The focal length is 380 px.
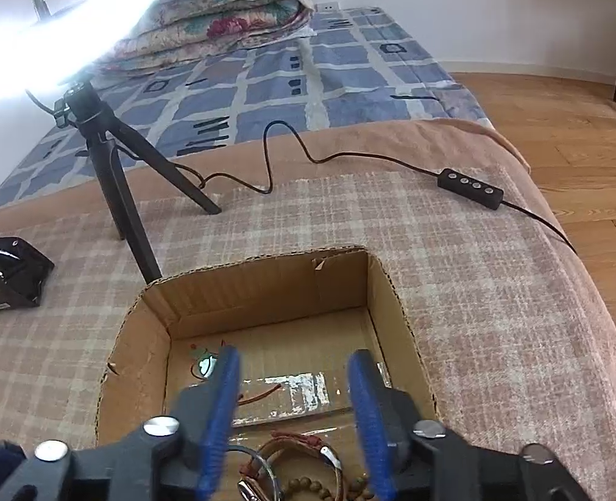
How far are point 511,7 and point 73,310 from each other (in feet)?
5.775

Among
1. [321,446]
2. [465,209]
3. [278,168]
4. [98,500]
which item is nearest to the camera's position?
[98,500]

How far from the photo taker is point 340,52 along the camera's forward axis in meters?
0.788

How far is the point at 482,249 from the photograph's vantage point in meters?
0.299

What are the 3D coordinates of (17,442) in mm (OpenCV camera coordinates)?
(-249, 165, 219)

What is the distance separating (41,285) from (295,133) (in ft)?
1.214

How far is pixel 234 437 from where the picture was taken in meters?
0.215

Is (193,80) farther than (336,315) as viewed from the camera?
Yes

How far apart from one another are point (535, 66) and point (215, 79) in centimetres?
145.0

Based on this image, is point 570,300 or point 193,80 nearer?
point 570,300

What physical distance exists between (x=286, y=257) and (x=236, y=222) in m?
0.150

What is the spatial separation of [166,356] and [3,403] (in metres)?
0.195

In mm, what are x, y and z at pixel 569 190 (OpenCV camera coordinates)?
(701, -163, 814)

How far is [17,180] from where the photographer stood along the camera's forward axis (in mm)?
632

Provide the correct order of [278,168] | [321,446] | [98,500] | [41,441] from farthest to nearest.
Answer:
[278,168], [41,441], [321,446], [98,500]

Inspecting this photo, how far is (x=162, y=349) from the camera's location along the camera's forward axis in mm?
253

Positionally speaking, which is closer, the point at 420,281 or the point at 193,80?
the point at 420,281

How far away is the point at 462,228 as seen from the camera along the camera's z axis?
0.320 m

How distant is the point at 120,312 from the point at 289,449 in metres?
0.203

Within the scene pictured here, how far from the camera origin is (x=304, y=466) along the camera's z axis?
197mm

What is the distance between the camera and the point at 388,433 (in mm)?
78

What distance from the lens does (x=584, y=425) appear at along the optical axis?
0.179m

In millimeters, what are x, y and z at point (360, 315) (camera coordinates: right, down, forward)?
(38, 47, 265)
